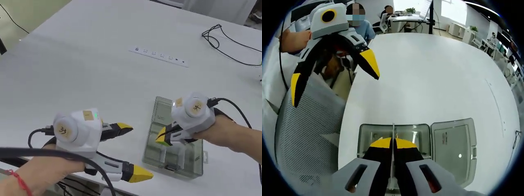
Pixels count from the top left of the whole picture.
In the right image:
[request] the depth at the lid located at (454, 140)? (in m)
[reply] about 0.119m
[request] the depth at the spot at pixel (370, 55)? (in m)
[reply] about 0.112m
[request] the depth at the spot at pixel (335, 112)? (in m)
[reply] about 0.192m
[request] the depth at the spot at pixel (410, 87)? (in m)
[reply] about 0.222m
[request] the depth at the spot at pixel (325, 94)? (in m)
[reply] about 0.167m
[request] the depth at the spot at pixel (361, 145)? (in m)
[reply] about 0.122m
